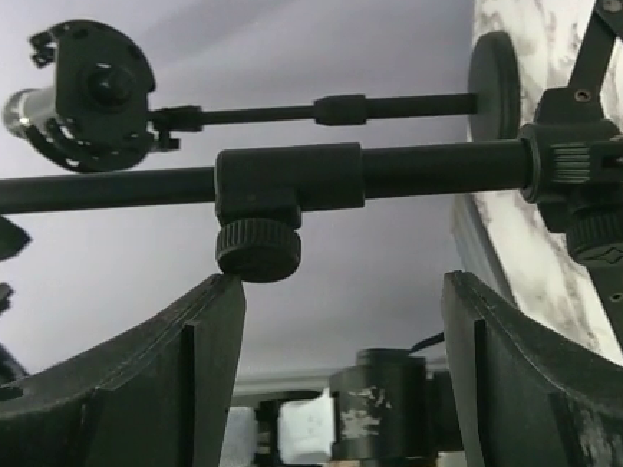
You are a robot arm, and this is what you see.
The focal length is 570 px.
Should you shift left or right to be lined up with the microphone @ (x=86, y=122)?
left
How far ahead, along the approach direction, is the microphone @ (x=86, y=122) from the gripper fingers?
~0.198 metres
